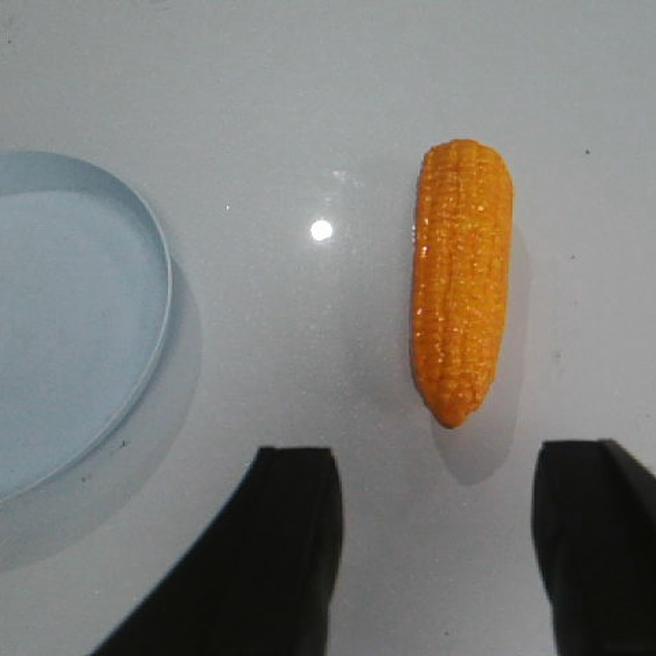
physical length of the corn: 5 in.
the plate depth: 13 in.
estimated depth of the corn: 11 in.
